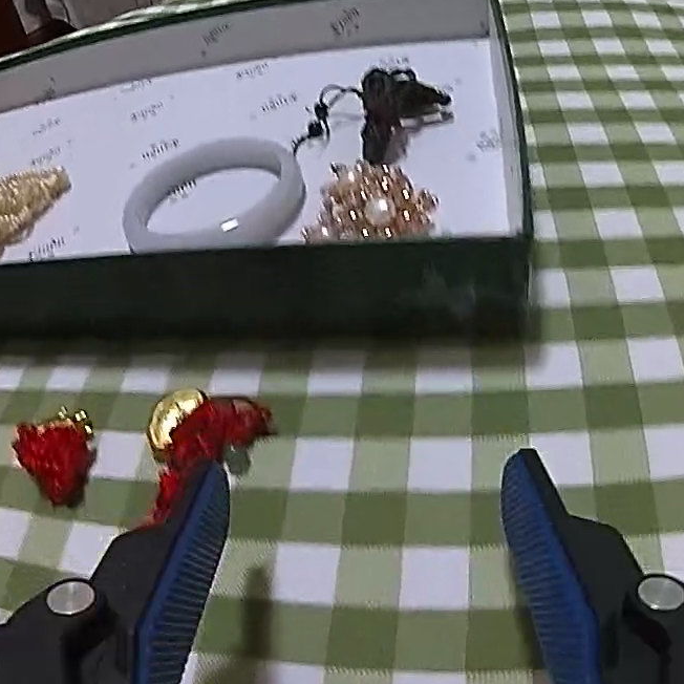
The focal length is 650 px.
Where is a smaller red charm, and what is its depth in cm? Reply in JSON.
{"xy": [58, 453], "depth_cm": 15.6}
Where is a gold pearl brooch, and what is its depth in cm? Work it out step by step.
Position in the image: (367, 202)
Endpoints: (323, 203), (436, 197)
Apparent size = √((436 - 323)² + (203 - 197)²) = 113 px
Real size ≈ 3.7 cm
Depth = focal length × real size / apparent size = 650 × 3.7 / 113 = 21.3 cm
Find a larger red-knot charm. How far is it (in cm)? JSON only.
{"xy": [221, 425], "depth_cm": 15.8}
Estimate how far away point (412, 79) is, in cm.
24.4
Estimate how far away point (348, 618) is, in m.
0.126
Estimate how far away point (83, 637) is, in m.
0.069
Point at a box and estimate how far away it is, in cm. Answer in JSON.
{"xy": [105, 103], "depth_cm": 33.3}
